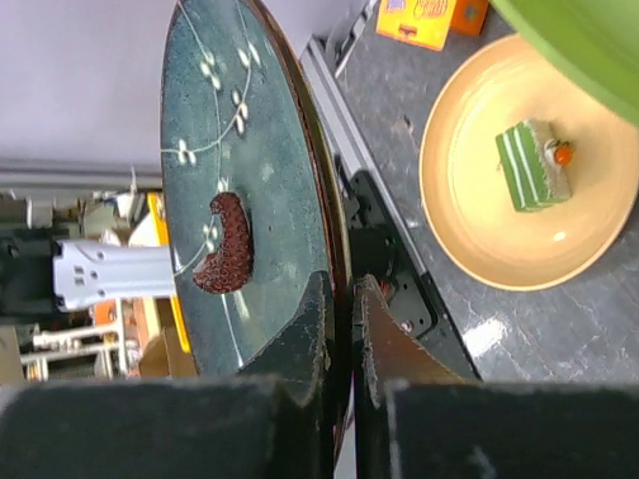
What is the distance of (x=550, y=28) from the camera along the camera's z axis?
0.308 m

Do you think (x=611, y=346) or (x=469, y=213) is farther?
(x=469, y=213)

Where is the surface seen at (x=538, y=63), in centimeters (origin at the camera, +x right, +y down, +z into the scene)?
(17.0, -13.7, 37.0)

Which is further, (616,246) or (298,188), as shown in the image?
(616,246)

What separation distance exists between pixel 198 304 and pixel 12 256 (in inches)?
10.91

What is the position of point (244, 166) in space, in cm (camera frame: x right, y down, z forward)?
(-3.1, -3.1, 20.8)

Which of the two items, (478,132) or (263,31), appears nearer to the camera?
(263,31)

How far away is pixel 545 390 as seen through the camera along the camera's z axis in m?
0.033

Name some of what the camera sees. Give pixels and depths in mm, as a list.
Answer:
- plate (233,172): 220 mm
- green scrap (531,162): 357 mm

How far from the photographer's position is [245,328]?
0.233 m

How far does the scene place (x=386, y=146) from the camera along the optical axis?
1.783 feet

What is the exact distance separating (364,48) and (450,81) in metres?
0.181

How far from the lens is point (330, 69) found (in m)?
0.635

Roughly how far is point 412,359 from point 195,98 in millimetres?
189

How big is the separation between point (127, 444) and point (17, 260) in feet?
1.630

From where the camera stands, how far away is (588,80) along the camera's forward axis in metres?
0.271

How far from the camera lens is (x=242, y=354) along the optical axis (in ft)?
0.777

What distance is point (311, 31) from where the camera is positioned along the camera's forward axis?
64.6 cm
